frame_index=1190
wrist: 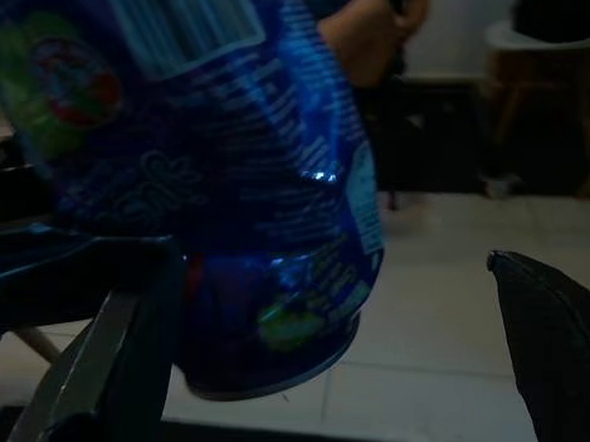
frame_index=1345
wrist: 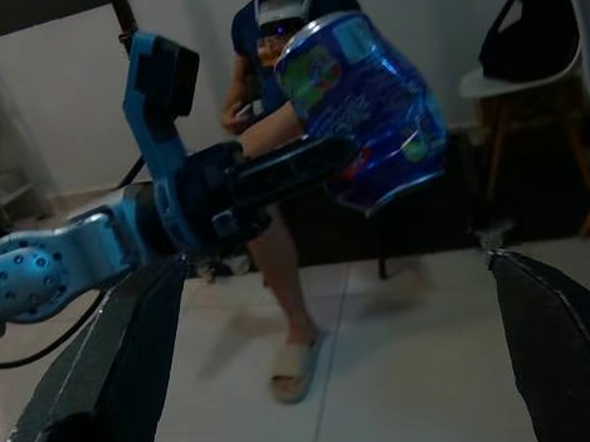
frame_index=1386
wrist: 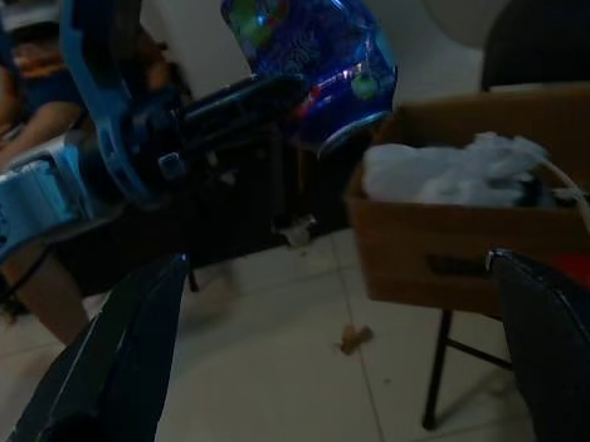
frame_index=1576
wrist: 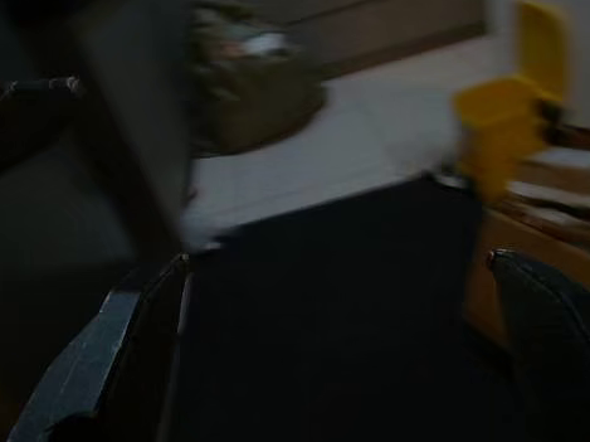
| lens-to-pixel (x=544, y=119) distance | 90 cm. |
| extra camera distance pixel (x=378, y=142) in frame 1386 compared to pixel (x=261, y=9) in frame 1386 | 44 cm. |
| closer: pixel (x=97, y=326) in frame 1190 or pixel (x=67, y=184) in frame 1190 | Pixel (x=97, y=326) in frame 1190. |
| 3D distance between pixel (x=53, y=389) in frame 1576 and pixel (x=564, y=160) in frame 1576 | 89 cm. |
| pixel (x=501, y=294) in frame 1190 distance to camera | 10 cm. |
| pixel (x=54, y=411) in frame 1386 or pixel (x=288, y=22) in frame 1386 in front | Pixel (x=54, y=411) in frame 1386. |
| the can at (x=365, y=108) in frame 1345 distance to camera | 27 cm. |
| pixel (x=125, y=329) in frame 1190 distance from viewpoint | 8 cm. |
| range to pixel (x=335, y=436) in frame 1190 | 93 cm. |
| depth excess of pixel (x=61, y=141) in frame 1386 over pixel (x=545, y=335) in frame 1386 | 20 cm. |
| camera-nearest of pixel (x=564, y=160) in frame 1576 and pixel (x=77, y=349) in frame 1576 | Pixel (x=77, y=349) in frame 1576. |
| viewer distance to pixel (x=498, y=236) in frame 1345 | 146 cm. |
